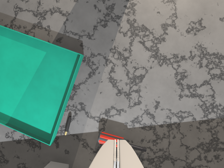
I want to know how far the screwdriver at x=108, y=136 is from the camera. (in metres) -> 0.411 metres
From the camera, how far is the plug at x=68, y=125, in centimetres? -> 43.8 centimetres
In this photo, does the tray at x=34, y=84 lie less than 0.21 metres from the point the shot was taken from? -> no
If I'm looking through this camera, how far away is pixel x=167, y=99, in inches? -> 16.1 inches
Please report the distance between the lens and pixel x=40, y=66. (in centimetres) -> 45.3 centimetres
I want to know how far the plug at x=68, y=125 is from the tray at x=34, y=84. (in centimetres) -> 14.6 centimetres
